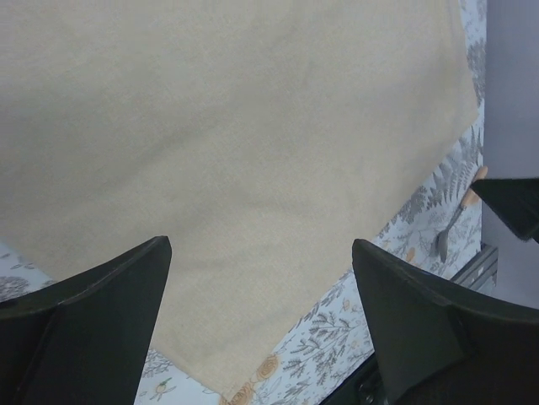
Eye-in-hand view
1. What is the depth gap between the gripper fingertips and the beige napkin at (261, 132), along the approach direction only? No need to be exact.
0.14 metres
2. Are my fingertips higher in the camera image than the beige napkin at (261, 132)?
no
